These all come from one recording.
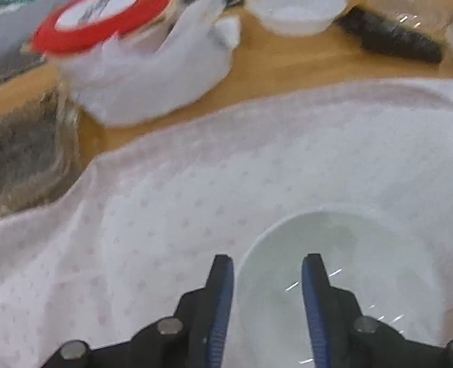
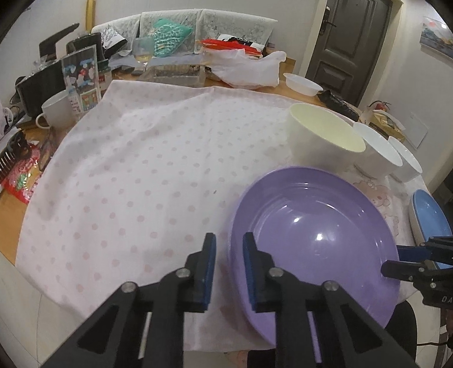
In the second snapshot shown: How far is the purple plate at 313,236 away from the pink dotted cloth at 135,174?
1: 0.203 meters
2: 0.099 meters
1: 0.203 meters
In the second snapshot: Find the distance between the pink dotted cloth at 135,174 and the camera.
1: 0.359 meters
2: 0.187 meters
2: 0.187 meters
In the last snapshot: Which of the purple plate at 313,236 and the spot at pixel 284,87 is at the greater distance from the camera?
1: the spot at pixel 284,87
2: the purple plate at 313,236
1: the spot at pixel 284,87
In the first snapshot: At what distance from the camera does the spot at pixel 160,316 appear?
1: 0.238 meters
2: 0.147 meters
1: 0.238 meters
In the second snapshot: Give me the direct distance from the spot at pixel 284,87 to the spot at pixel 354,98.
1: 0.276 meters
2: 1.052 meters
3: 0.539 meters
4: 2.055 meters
4: 2.055 meters
